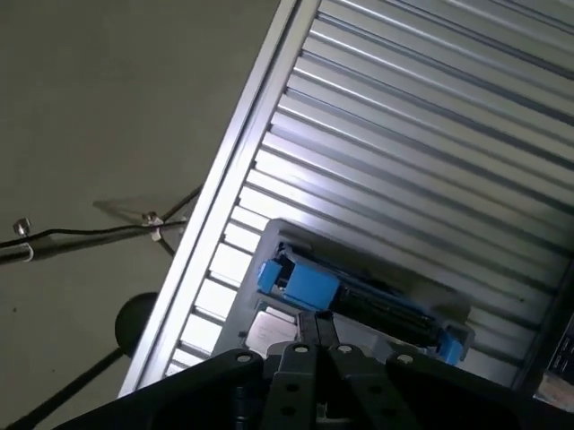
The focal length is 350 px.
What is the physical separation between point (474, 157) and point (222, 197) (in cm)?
25.2

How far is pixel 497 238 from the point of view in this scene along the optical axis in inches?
13.53

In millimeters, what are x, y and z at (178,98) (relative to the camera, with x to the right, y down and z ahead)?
(-365, -393, 1164)

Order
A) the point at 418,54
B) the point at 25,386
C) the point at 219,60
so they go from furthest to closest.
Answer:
1. the point at 25,386
2. the point at 219,60
3. the point at 418,54

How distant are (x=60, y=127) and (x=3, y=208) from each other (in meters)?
0.34

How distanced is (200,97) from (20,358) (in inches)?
44.01

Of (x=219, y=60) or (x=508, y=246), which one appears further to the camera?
(x=219, y=60)

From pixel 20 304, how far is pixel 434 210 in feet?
4.65

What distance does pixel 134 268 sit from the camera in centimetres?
120.5

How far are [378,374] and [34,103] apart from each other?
4.782 feet

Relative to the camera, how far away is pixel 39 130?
1175 millimetres

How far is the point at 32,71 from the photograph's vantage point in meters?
1.17

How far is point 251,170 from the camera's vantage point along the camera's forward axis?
351 mm

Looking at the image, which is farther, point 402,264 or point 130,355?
point 130,355

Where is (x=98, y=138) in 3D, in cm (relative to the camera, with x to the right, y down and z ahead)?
(-64.0, -26.4, 117.1)

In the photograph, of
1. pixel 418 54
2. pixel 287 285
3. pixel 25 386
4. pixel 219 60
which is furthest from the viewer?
pixel 25 386

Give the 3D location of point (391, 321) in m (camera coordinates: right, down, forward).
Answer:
(0.058, 0.059, 0.197)

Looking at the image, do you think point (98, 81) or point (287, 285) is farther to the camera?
point (98, 81)

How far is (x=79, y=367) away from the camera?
4.079 feet

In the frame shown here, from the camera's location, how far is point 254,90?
348 mm

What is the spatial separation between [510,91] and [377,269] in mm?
217

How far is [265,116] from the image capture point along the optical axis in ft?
1.14

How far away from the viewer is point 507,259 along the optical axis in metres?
0.34
